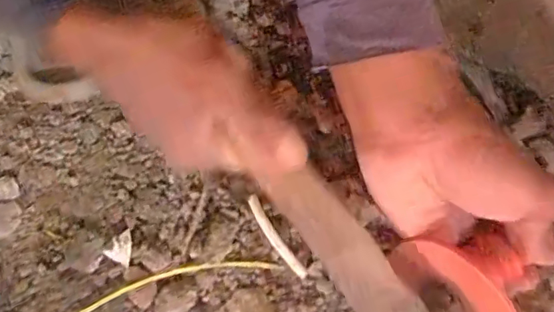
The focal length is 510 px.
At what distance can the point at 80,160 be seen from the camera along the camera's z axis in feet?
1.384

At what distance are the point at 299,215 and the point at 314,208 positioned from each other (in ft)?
0.033

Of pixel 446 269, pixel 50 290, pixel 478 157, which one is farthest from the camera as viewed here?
pixel 50 290

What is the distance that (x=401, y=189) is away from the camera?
293mm

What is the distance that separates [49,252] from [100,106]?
0.130m

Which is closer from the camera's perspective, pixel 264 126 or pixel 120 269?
pixel 264 126

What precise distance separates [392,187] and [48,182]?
279 millimetres

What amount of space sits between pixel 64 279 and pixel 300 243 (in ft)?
0.619

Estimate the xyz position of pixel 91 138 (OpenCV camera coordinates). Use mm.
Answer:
(-163, -16, 430)

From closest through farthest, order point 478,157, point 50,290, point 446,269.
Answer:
point 478,157 < point 446,269 < point 50,290

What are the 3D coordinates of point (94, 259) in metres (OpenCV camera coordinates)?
(-0.145, 0.081, 0.395)

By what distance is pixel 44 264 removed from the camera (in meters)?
0.395

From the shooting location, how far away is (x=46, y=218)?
403 mm

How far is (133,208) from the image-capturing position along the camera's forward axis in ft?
1.352

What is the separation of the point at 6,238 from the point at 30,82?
0.129 meters

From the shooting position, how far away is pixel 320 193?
29.0 cm

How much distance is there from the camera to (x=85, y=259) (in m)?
0.394

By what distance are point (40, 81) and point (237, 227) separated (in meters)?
0.206

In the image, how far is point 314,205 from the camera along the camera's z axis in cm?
28.7

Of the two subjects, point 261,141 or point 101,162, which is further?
point 101,162

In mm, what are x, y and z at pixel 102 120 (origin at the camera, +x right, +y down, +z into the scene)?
(-156, -32, 436)

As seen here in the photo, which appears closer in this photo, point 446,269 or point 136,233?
point 446,269

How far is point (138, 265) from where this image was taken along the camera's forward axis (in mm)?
390
